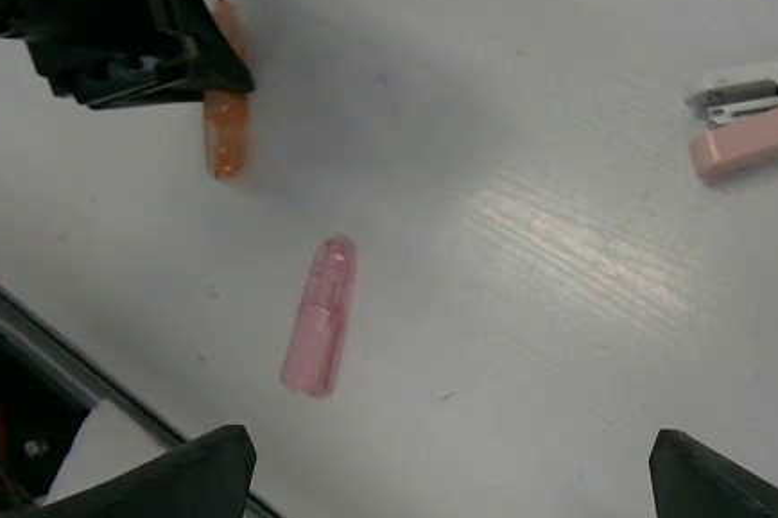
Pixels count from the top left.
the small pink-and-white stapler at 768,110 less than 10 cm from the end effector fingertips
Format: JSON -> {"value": false}
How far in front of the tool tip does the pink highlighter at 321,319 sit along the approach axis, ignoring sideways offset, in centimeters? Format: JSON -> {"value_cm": 17.9}
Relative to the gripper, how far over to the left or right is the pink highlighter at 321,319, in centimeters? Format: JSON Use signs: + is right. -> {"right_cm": -7.8}
